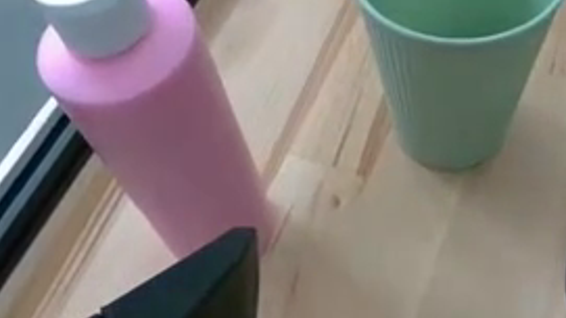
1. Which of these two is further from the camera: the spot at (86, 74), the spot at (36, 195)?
spot at (36, 195)
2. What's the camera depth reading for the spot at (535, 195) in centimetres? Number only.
30.5
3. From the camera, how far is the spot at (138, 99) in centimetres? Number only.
20.7
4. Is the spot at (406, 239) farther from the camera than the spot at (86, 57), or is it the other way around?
spot at (406, 239)
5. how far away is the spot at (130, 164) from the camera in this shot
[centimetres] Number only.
23.1
